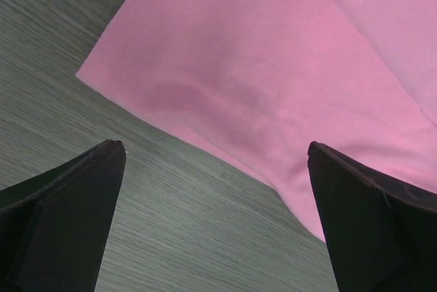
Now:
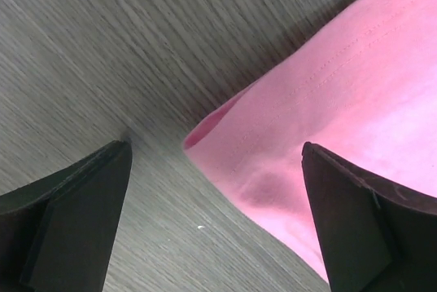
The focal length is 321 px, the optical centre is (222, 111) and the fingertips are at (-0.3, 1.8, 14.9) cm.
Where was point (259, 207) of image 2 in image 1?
[155, 111]
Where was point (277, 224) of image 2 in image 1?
[177, 123]
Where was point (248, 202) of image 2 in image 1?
[144, 108]
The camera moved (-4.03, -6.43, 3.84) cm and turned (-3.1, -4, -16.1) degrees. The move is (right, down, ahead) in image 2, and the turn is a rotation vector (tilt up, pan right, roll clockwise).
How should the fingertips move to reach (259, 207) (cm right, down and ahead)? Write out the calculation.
In image 1: (155, 111)
Lens distortion: small
With the camera's turn undone = (155, 111) rotated by (3.1, 4, 16.1) degrees = (183, 79)
Disparity in y = 79 − 207 = -128 px
Pixels from centre = 79 − 111 = -32 px
Depth = (focal length × move down − pixels from centre × move ahead) ÷ disparity = (321 × (-6.43) − (-32) × 3.84) ÷ (-128) = (-2064.03 − (-122.88)) ÷ (-128) = -1941.15 ÷ (-128) = 15.2 cm
Right of the camera = (x − centre x) × depth ÷ focal length = (259 − 222) × 15.2 ÷ 321 = 1.8 cm
Down from the camera = (y − centre y) × depth ÷ focal length = (207 − 111) × 15.2 ÷ 321 = 4.5 cm
Offset = (right, down, depth) − fingertips = (1.8, 4.5, 15.2) − (-0.3, 1.8, 14.9) = (2.1, 2.7, 0.3) cm
Between the fingers? no
